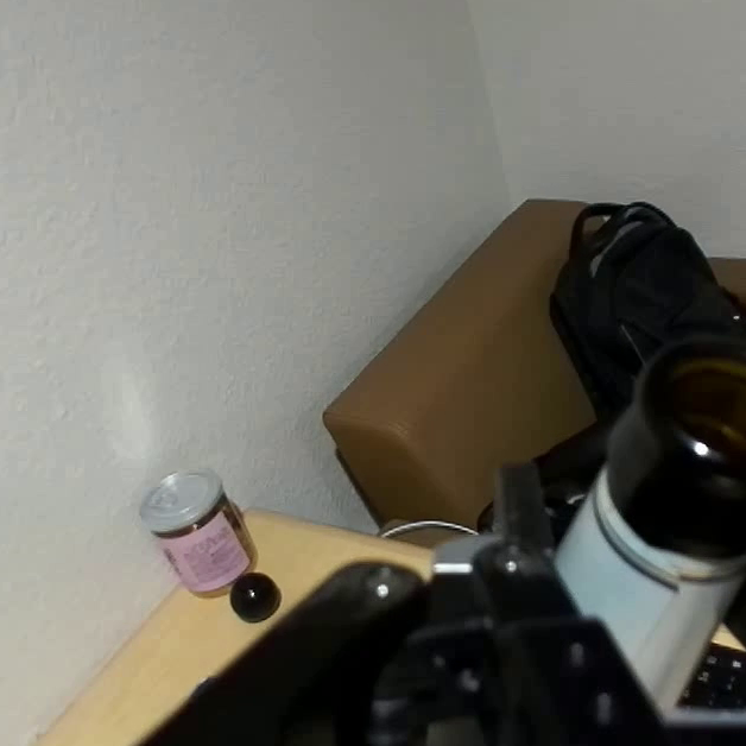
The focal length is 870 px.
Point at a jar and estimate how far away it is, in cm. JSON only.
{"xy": [189, 513], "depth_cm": 87.5}
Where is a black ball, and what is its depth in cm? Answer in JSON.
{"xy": [252, 594], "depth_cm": 88.2}
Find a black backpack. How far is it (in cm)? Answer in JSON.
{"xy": [638, 297], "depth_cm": 113.2}
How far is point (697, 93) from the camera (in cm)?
124.5
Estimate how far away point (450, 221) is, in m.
1.341
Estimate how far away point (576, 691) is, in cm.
9.3
